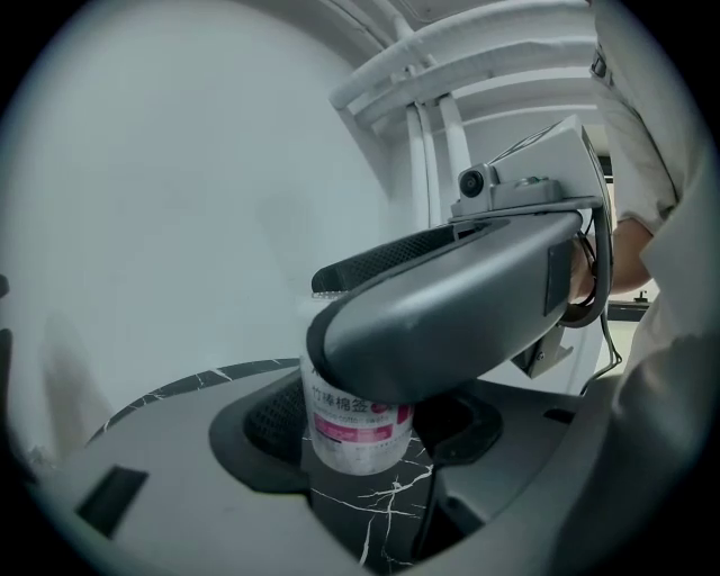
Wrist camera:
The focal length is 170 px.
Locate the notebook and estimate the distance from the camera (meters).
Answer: notebook not visible
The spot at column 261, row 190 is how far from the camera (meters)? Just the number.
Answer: 0.533
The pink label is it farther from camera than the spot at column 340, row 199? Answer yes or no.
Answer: no
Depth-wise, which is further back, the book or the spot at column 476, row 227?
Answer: not found
